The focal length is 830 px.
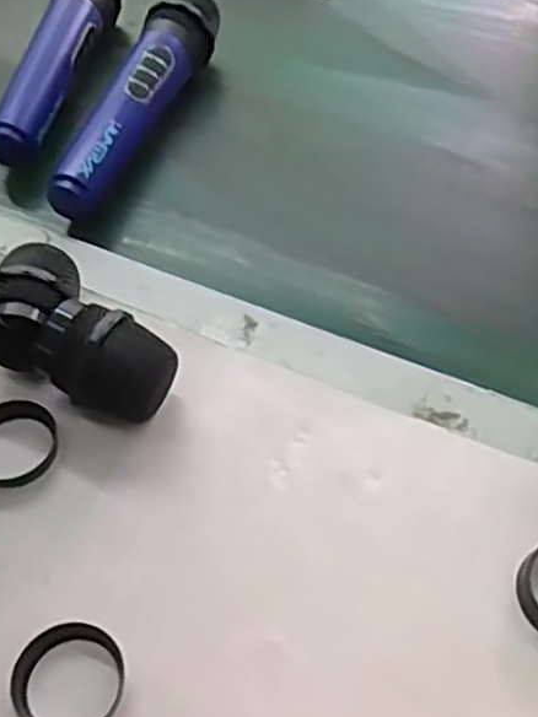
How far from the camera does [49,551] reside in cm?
35.8

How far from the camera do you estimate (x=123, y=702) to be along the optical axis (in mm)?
317

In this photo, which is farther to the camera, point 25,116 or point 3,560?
point 25,116

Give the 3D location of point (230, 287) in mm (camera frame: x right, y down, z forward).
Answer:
(-22, -40, 470)

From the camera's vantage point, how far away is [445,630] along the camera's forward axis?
0.329 m

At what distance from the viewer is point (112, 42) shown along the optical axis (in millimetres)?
599

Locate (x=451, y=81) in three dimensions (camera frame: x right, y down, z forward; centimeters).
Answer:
(13.2, -20.1, 61.9)

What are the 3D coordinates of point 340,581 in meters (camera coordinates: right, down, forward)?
(0.030, 0.093, 0.340)

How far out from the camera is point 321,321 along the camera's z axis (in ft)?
1.495

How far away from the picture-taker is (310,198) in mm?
582

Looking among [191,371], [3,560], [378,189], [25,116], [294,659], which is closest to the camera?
[294,659]

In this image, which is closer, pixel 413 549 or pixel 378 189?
pixel 413 549

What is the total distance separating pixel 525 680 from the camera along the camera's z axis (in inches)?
12.57

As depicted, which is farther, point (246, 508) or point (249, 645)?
point (246, 508)

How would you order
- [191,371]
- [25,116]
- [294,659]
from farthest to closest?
[25,116]
[191,371]
[294,659]

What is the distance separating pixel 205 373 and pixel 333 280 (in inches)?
3.94

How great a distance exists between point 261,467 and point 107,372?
8.3cm

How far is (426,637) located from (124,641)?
12.2 centimetres

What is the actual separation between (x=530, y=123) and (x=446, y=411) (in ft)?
1.011

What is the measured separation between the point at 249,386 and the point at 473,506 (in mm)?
121

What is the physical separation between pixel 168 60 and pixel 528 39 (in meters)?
0.274

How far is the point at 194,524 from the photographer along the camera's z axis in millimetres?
366

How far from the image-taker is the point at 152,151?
1.777 ft
